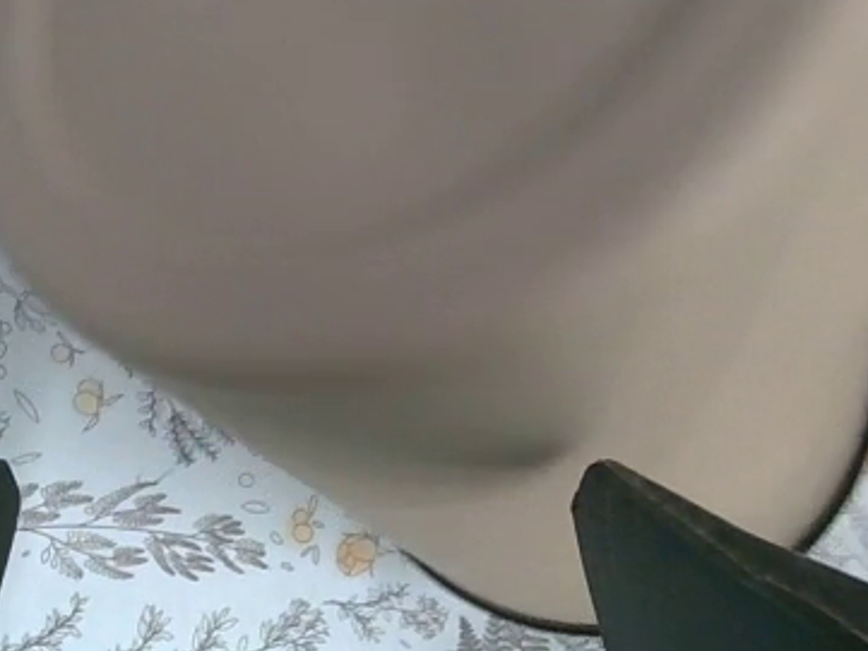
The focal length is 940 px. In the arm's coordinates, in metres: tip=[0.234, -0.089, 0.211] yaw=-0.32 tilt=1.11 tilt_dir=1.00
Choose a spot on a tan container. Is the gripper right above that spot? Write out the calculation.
Tan container: pixel (436, 116)
Spot straight below the gripper: (38, 508)
Error right in the picture ≈ 0.012 m
Error up in the picture ≈ 0.053 m
Picture right, in the arm's axes = (cos(yaw), sin(yaw)) = (cos(-0.32), sin(-0.32)) = (0.949, -0.315)
Picture up, in the arm's axes = (-sin(yaw), cos(yaw)) = (0.315, 0.949)
Move = error right × picture right + error up × picture up = 0.012 × (0.949, -0.315) + 0.053 × (0.315, 0.949) = (0.028, 0.047) m
New position = tip + move = (0.234, -0.089) + (0.028, 0.047) = (0.262, -0.042) m
Length of the move = √(0.028² + 0.047²) = 0.055 m
Lined up (within 0.02 m)? 0.055 ≥ 0.02, so no
